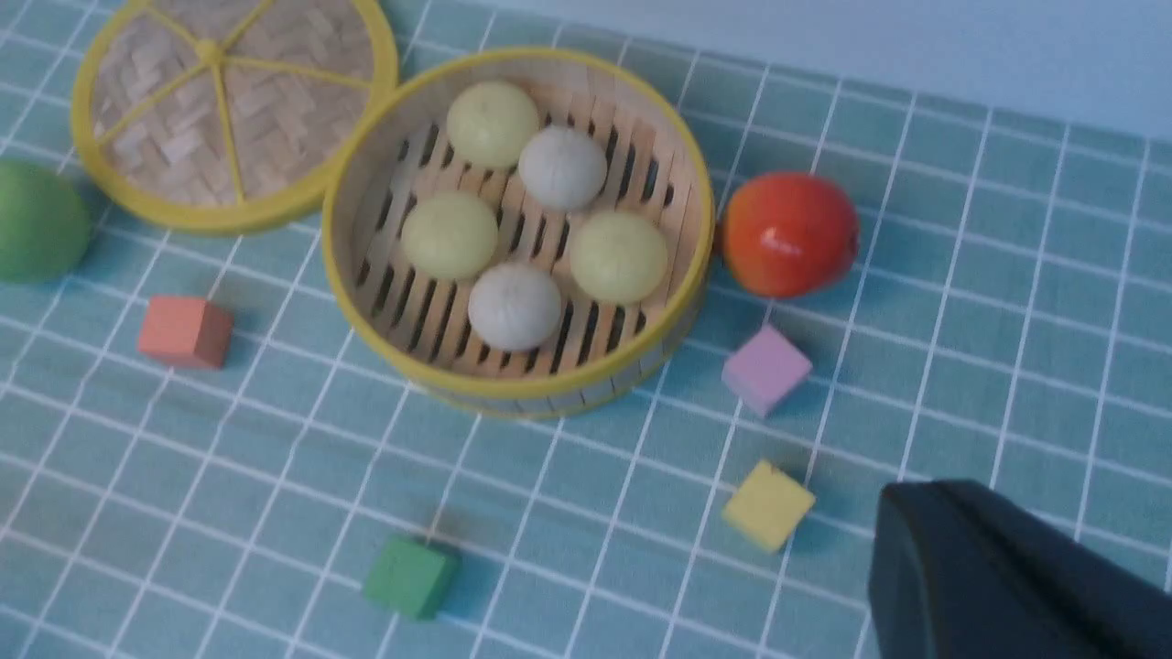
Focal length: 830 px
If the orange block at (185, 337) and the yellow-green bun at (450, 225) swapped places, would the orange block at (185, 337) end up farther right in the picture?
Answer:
yes
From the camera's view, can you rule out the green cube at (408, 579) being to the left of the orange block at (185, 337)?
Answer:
yes
